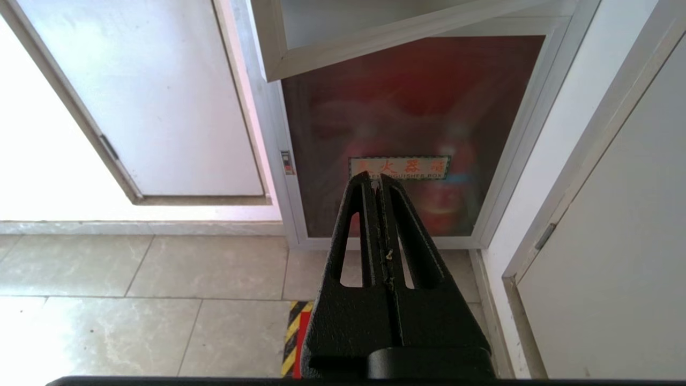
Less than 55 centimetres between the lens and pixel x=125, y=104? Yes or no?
No.
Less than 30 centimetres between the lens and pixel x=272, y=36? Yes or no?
No.
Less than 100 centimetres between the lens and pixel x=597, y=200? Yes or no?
Yes.
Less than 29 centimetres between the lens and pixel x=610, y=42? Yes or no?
No.
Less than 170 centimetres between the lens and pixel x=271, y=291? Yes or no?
Yes.
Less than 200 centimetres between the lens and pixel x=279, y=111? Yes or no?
Yes.
